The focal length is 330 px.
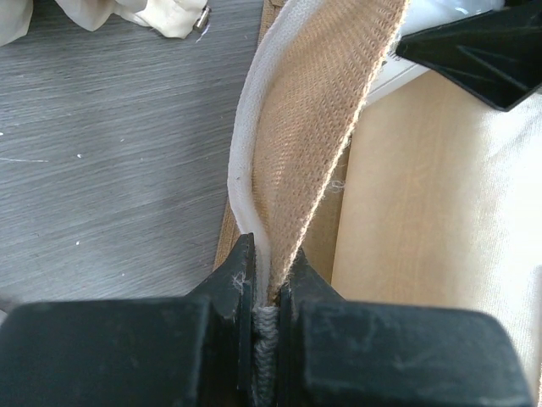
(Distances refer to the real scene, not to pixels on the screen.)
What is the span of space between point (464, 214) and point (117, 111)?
283 millimetres

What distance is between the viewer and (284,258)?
106mm

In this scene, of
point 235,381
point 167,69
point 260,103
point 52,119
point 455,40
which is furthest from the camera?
point 167,69

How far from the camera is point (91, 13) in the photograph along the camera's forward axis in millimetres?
219

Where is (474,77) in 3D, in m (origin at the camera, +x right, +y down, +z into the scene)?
(0.128, -0.080, 0.206)

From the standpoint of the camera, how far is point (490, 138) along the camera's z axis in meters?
0.21

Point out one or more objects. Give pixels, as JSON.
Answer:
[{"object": "cream strap", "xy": [242, 178]}]

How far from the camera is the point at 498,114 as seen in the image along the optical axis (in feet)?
0.69

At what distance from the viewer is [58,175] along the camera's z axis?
27.0cm

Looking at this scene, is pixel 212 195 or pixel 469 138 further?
pixel 212 195

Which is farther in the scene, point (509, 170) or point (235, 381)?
point (509, 170)

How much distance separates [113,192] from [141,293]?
93 millimetres

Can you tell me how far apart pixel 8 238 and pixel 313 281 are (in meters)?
0.27

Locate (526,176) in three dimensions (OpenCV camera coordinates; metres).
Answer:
(0.153, -0.017, 0.197)

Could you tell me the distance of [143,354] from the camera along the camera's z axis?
31mm

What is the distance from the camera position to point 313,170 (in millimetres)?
107

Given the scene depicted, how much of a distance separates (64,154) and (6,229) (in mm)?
73

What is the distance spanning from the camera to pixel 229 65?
0.32 meters
